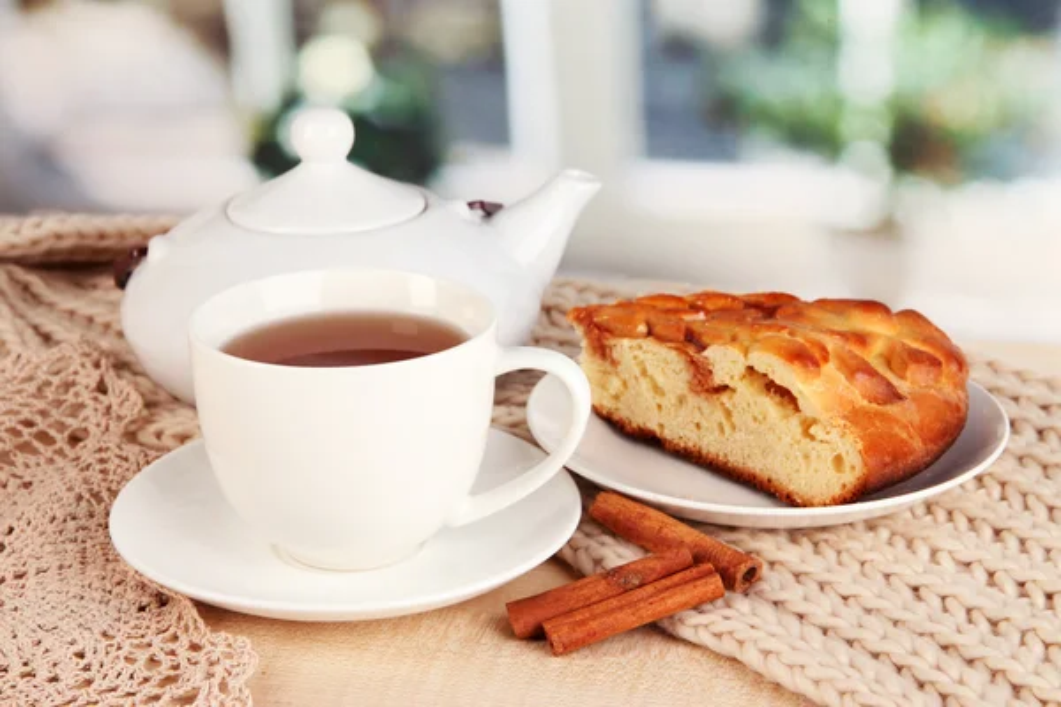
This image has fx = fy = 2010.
What distance is the white teacup located at (359, 419) from the camera at in cm? Spell it out. sixty centimetres
Find the distance between the cinnamon stick located at (593, 591) and the camera. In cm, please. Spell it out. sixty-three centimetres
What is the true 3D distance from the slice of pastry located at (780, 387) to the cinnamon stick located at (593, 591) in cm? Spell it out. ten centimetres
Camera distance of the white plate located at (747, 501) in cm? Spell it out. sixty-nine centimetres
Which sits in front relative to the camera, the point at (273, 600) or the teapot lid located at (324, 186)? the point at (273, 600)
What distance separates the slice of pastry located at (780, 387) from the camera in cm? Spell it out. sixty-eight centimetres
